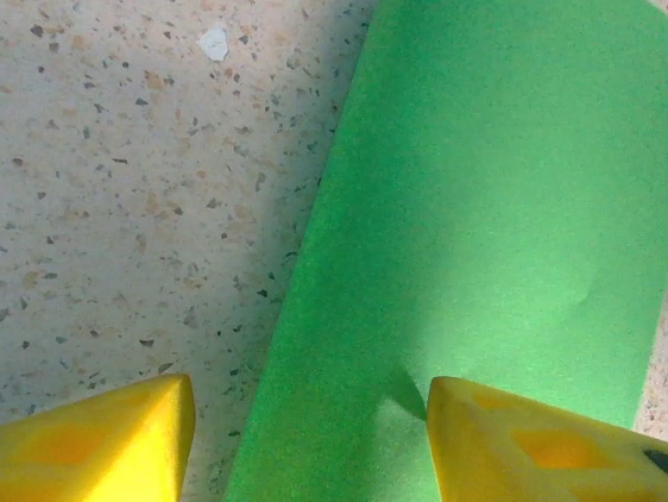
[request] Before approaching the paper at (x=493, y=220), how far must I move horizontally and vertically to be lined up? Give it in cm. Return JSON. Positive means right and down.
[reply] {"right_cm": 4.0, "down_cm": -2.9}
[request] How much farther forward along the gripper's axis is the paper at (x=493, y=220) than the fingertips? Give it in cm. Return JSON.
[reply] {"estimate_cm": 2.4}
